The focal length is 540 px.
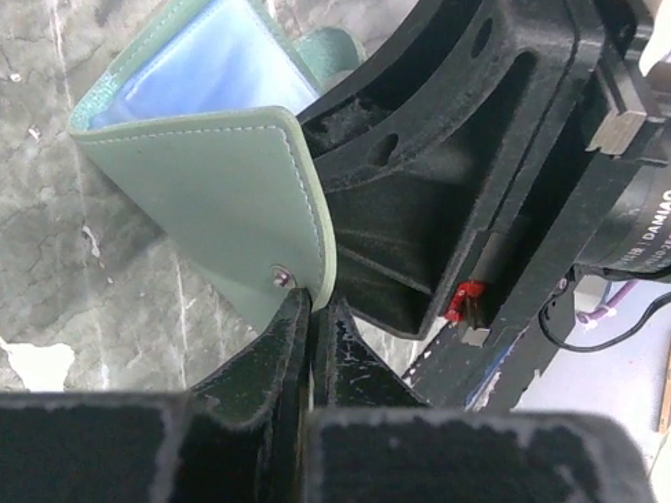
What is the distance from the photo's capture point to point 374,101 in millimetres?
154

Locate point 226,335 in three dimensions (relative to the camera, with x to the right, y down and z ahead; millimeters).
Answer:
(-42, 32, 208)

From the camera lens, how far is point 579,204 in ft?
0.363

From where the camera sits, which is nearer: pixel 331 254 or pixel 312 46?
pixel 331 254

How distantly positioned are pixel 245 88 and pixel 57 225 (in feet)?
0.255

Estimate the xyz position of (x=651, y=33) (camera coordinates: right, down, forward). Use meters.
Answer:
(0.057, -0.039, 0.095)

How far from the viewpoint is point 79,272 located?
16.6 cm

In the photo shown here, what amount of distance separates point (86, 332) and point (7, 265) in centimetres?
3.2

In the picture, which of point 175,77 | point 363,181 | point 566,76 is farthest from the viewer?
point 175,77

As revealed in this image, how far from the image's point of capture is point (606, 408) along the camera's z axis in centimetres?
56.5

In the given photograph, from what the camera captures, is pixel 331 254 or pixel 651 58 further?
pixel 331 254

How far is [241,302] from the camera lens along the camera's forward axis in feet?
0.586

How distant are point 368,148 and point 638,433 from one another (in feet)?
2.346

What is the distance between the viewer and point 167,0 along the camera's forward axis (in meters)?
0.170

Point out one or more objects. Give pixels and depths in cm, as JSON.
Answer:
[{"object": "holder", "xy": [214, 182], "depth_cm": 13.4}]

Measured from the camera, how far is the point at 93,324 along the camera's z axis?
6.74 inches

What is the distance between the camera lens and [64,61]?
0.152 metres

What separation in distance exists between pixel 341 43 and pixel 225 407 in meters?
0.182
